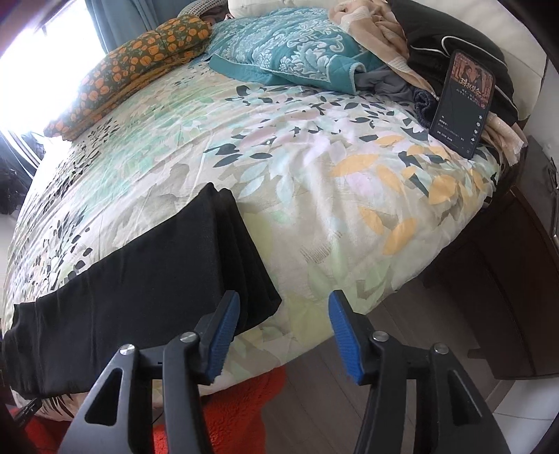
Question: Tell me: the point at (238, 391) or the point at (149, 98), which is nearer the camera?
Answer: the point at (238, 391)

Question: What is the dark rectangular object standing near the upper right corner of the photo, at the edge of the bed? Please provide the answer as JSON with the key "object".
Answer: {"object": "smartphone"}

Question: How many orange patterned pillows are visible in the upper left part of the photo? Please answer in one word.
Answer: One

Question: How far is the point at (126, 305) away from the point at (238, 391) (cm)?
Answer: 15.1 cm

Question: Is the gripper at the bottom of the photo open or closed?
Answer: The gripper is open.

Question: Depth to the point at (265, 124), please. Give it in cm.
Answer: 27.5 cm

Question: What's the as-the-crow-flies distance from the black pants at (147, 279) to the point at (265, 124) (cm)?
Answer: 24.9 cm

